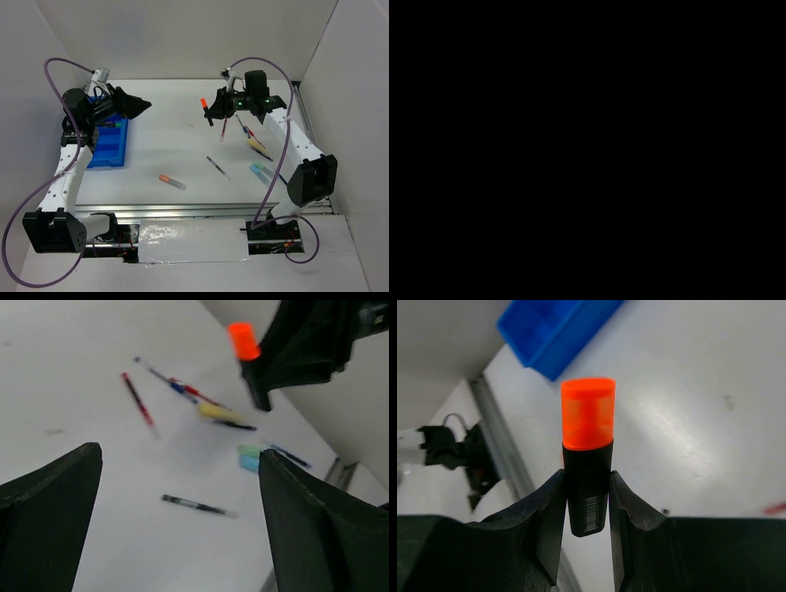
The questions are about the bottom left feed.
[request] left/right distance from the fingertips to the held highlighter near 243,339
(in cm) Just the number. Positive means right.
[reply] 5.2
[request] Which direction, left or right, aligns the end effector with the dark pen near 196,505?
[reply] right
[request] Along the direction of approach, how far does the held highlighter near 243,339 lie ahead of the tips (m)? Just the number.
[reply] 0.176
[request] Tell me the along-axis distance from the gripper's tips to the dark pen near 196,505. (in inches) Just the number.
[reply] 6.4
